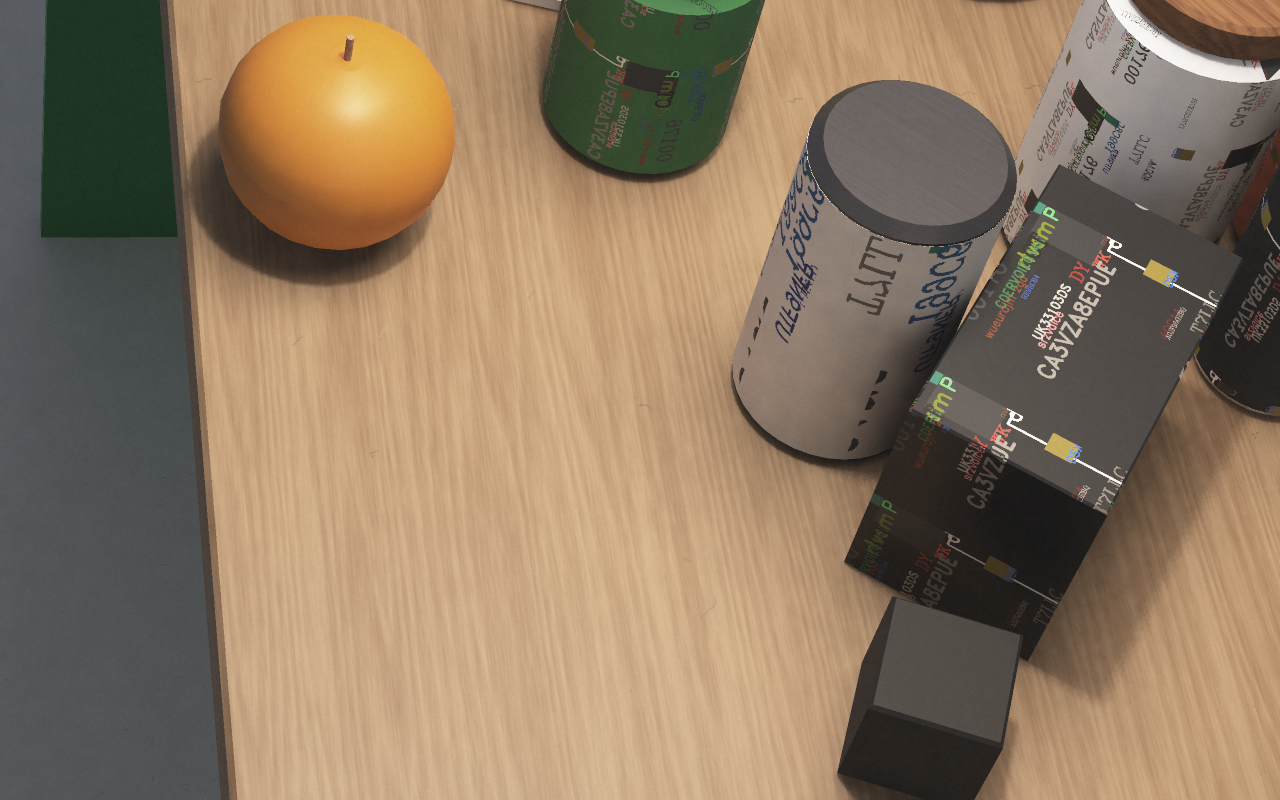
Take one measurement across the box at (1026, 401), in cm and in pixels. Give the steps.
Actual size ≈ 6.6 cm
Edge pixels: (942, 356), (1136, 460)
Apparent size = sqrt((1136 - 942)^2 + (460 - 356)^2) = 220 px
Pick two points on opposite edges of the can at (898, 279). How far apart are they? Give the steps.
Actual size ≈ 6.4 cm
Edge pixels: (773, 238), (967, 303)
Apparent size = sqrt((967 - 773)^2 + (303 - 238)^2) = 205 px
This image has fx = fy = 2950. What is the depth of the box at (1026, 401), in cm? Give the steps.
Depth = focal length * actual size / apparent size = 2950 * 6.6 / 220 = 88.5 cm
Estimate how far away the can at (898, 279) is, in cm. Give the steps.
Depth = focal length * actual size / apparent size = 2950 * 6.4 / 205 = 92.1 cm
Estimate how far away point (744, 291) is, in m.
1.01
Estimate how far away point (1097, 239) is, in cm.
94.1
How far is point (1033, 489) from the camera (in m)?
0.89
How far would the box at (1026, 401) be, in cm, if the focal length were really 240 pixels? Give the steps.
Depth = focal length * actual size / apparent size = 240 * 6.6 / 220 = 7.2 cm
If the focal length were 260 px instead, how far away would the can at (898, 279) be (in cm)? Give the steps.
Depth = focal length * actual size / apparent size = 260 * 6.4 / 205 = 8.1 cm
